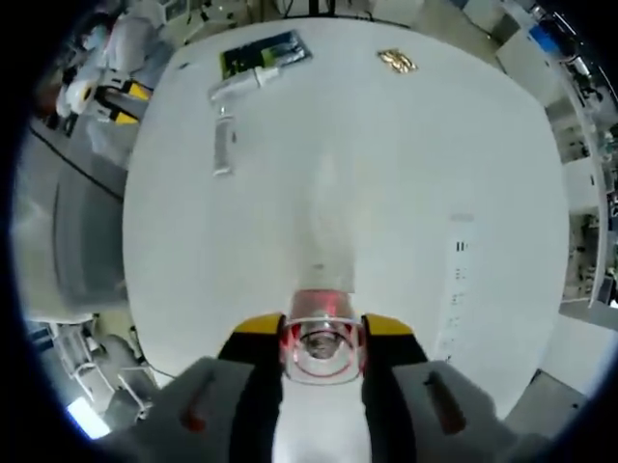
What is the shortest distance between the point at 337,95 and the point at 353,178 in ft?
0.44

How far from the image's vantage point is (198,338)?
24.4cm

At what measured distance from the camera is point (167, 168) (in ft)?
0.82

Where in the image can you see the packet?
[266, 53]

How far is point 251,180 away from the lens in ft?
0.82

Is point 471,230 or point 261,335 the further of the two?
point 471,230

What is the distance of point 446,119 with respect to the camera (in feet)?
0.86

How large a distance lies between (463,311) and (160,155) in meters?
0.57

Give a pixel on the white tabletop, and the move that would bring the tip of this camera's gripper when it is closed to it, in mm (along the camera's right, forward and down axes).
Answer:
[416,194], offset (118, 128, -98)

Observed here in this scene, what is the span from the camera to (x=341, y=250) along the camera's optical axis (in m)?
0.25

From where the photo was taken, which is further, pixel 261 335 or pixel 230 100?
pixel 230 100

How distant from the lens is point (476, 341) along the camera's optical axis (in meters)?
0.25

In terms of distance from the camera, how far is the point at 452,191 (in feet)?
0.84

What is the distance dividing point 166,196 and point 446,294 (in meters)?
0.46

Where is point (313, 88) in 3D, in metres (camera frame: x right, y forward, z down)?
(-0.014, 0.257, -0.210)

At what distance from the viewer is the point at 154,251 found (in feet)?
0.81

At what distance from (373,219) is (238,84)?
280 millimetres

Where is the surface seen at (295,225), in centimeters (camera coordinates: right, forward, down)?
(-3.3, 25.1, -0.1)

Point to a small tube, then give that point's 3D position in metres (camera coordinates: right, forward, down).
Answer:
[243,83], at (-0.118, 0.232, -0.214)

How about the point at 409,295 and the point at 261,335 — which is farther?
the point at 409,295
